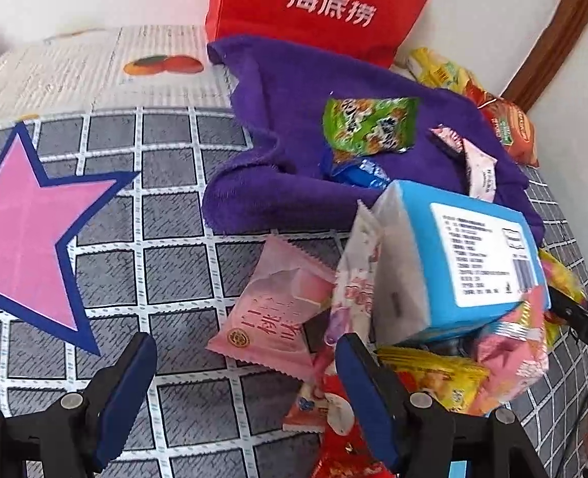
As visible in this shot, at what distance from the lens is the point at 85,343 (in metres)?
0.129

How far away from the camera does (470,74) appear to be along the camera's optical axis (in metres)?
0.434

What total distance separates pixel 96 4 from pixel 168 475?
1.571 feet

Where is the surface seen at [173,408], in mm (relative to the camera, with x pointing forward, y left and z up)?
(130, 57, -84)

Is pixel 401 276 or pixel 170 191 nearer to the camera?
pixel 401 276

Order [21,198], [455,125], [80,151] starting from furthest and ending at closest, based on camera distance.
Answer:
[455,125] > [80,151] > [21,198]

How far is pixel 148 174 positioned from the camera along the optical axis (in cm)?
19.2

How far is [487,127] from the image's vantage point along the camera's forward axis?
0.357m

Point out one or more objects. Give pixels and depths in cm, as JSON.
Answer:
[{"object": "pink wrapped cake", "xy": [278, 310], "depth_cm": 15.4}, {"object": "grid cloth", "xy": [175, 259], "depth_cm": 17.0}, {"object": "red packet", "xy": [342, 453], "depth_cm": 12.8}, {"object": "blue tissue pack", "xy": [467, 254], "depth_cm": 16.8}, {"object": "pink star", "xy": [12, 228], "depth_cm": 14.0}, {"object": "yellow packet", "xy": [436, 376], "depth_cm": 14.2}]

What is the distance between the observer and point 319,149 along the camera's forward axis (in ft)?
0.821

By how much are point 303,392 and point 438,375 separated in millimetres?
73

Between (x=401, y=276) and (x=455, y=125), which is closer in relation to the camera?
(x=401, y=276)

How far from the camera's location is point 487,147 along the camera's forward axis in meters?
0.351

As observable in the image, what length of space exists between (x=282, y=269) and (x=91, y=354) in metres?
0.114

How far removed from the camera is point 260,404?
0.146 metres

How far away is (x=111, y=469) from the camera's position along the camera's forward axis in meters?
0.101

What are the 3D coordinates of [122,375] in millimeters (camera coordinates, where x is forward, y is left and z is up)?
(75, 49, -40)

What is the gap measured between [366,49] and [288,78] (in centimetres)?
11.6
